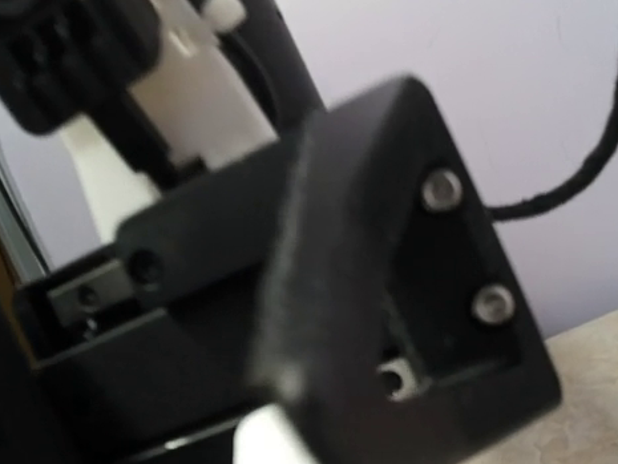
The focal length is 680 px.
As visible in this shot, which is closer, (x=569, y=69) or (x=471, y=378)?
(x=471, y=378)

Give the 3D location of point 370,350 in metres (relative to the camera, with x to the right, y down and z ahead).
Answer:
(0.006, 0.012, 0.067)

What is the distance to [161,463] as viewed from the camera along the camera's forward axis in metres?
0.14

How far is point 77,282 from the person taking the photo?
15.1cm

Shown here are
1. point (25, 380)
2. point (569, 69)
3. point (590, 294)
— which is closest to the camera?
point (25, 380)

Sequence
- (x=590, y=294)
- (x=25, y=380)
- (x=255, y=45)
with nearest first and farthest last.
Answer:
1. (x=25, y=380)
2. (x=255, y=45)
3. (x=590, y=294)

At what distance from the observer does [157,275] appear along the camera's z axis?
0.13 m

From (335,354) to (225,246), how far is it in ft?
0.22

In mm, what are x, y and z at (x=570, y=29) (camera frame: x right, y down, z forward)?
(274, -211, 665)

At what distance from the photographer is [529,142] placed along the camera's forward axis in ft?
2.28

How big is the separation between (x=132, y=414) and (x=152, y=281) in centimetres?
3.5

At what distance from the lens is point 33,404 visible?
0.14m

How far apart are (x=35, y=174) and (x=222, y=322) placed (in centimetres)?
64.1

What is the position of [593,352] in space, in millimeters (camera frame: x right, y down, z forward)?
(275, 118, 623)

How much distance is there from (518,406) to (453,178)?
37 mm

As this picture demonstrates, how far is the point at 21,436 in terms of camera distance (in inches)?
5.13

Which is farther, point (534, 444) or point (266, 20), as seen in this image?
point (534, 444)

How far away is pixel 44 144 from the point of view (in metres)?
0.70

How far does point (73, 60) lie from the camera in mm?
129

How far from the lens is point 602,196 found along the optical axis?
704 mm

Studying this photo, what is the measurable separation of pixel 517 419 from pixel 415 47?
621mm

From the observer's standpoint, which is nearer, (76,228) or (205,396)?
(205,396)
